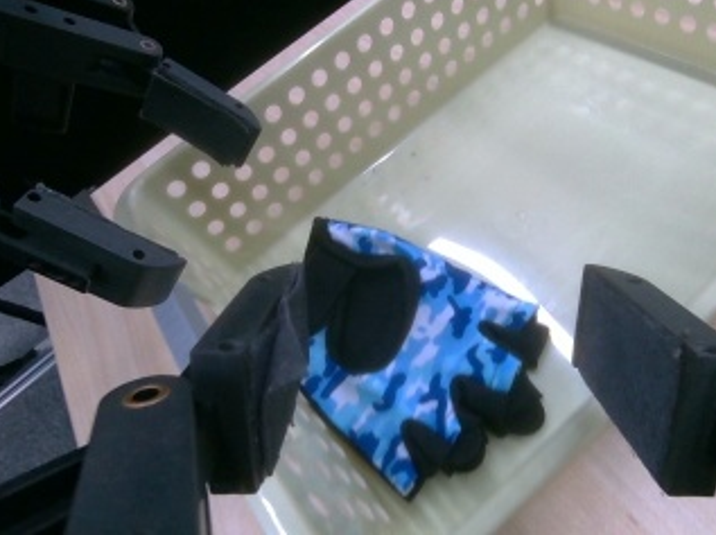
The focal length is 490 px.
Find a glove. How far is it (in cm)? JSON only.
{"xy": [425, 346], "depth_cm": 19.9}
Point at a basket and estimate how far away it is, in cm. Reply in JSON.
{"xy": [559, 132], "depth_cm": 26.5}
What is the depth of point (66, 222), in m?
0.124
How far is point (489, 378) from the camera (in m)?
0.183
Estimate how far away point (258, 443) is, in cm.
7.2
